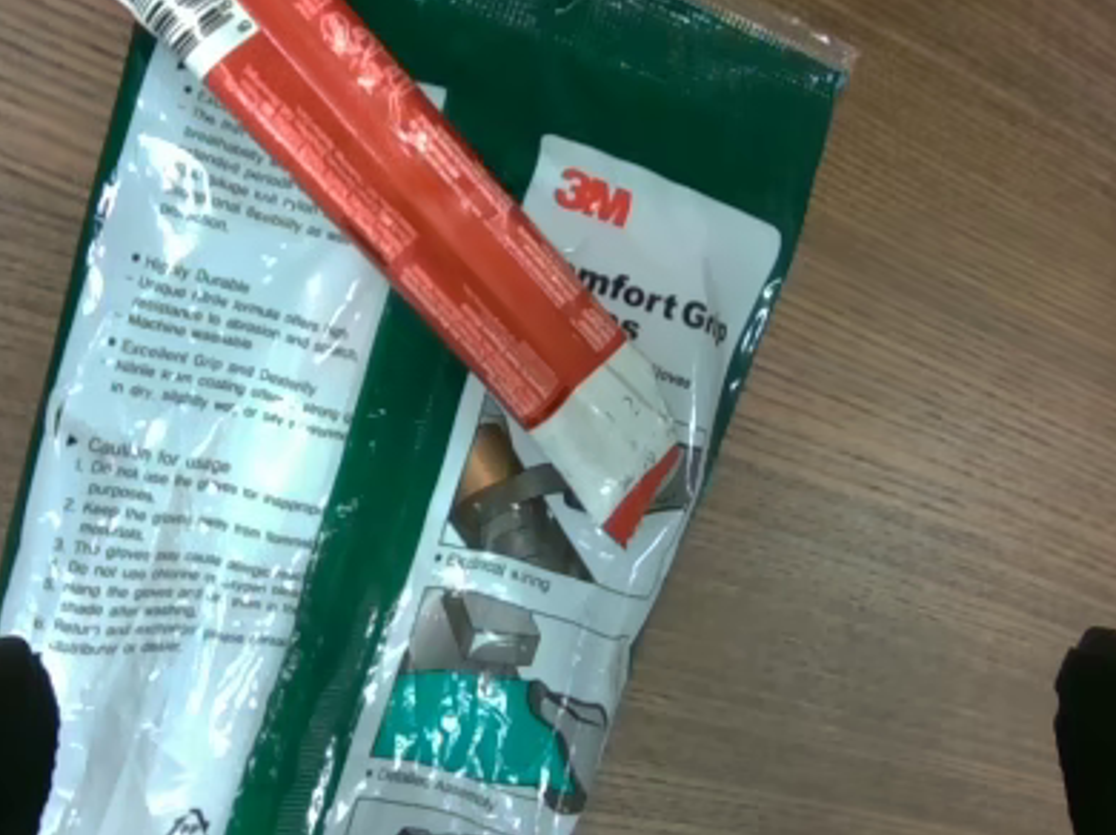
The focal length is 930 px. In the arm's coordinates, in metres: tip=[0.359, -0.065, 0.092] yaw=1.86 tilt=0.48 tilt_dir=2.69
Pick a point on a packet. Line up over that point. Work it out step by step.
Packet: pixel (279, 456)
Going straight down, the gripper lands at: (414, 486)
Gap right in the picture ≈ -0.025 m
Gap up in the picture ≈ 0.007 m
Picture right, in the arm's axes = (cos(yaw), sin(yaw)) = (cos(1.86), sin(1.86)) = (-0.285, 0.958)
Picture up, in the arm's axes = (-sin(yaw), cos(yaw)) = (-0.958, -0.285)
Move = gap right × picture right + gap up × picture up = -0.025 × (-0.285, 0.958) + 0.007 × (-0.958, -0.285) = (0.000, -0.026) m
Target = tip + move = (0.359, -0.065) + (0.000, -0.026) = (0.359, -0.091) m
Distance to move = √(0.000² + (-0.026)²) = 0.026 m
Lined up already (within 0.02 m)? 0.026 ≥ 0.02, so no
